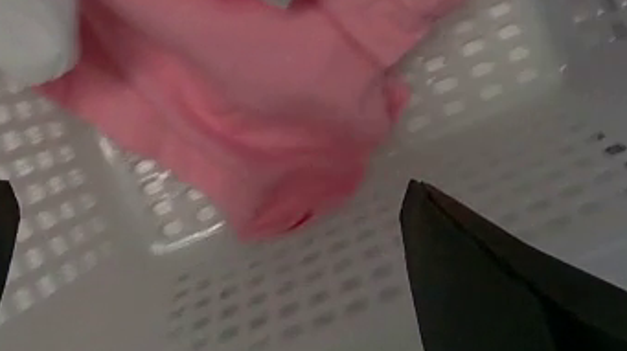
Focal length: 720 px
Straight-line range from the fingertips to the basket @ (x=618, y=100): 6.6 inches.
